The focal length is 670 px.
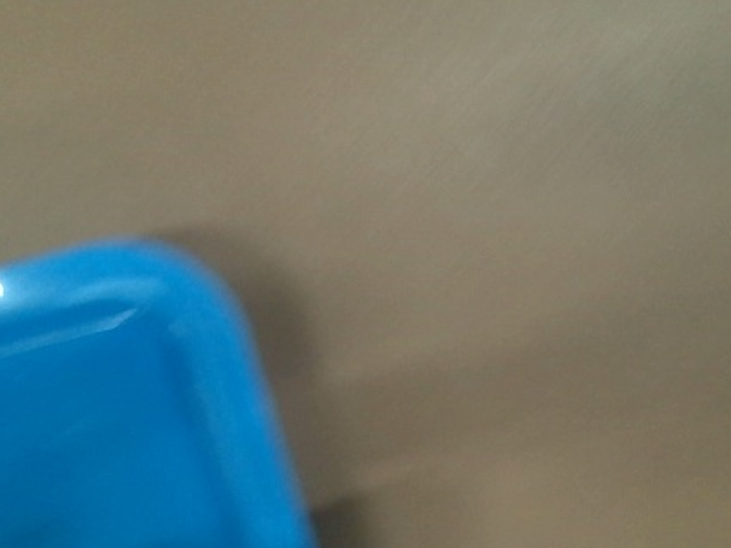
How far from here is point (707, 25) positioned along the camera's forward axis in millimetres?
230

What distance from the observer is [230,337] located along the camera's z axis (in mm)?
193

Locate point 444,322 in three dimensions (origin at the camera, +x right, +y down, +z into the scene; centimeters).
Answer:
(2.8, 1.7, 23.1)

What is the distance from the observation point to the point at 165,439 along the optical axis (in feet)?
0.725

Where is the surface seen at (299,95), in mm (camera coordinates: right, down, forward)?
(-21, -57, 222)

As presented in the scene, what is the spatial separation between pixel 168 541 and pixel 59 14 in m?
0.174

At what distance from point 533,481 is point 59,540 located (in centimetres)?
16.6

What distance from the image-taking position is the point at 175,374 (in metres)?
0.217

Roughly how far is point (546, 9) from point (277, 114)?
9.6 centimetres

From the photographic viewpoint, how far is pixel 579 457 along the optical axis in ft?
0.784

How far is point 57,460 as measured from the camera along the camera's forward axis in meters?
0.219

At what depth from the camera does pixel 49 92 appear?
0.216 metres

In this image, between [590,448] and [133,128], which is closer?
[133,128]

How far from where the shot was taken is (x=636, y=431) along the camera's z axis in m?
0.240

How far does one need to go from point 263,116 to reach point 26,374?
0.112m

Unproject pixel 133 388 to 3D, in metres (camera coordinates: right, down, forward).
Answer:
(-0.076, 0.038, 0.218)

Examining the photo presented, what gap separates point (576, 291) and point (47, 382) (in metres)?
0.180

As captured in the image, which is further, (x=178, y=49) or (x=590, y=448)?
(x=590, y=448)

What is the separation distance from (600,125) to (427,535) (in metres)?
0.157

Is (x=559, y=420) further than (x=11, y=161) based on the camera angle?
Yes

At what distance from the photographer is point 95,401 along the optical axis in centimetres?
21.8
